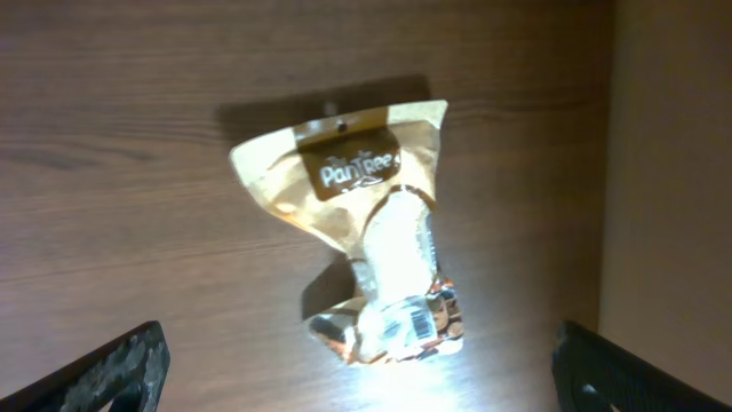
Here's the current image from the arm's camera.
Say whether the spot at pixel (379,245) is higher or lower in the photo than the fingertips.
Higher
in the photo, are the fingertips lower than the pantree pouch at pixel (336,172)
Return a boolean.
True
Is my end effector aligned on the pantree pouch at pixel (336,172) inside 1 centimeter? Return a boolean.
False
